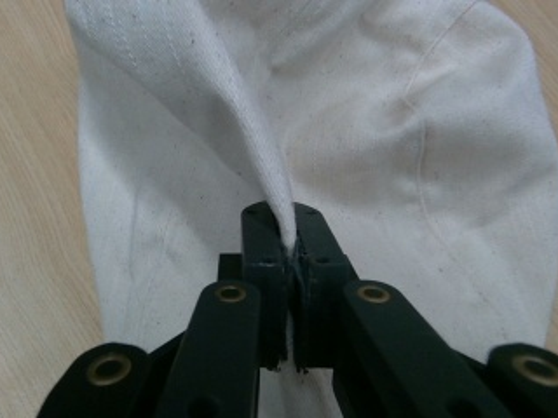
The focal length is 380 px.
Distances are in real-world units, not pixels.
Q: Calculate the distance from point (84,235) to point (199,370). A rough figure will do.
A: 0.14 metres
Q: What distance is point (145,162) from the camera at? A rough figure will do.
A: 0.17 metres
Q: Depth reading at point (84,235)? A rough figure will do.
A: 0.17 metres
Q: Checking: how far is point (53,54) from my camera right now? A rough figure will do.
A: 0.19 metres
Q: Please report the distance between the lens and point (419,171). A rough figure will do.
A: 0.19 metres
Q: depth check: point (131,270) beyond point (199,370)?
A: yes
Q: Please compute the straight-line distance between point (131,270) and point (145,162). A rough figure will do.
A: 0.05 metres
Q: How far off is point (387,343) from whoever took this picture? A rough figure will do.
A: 0.06 metres
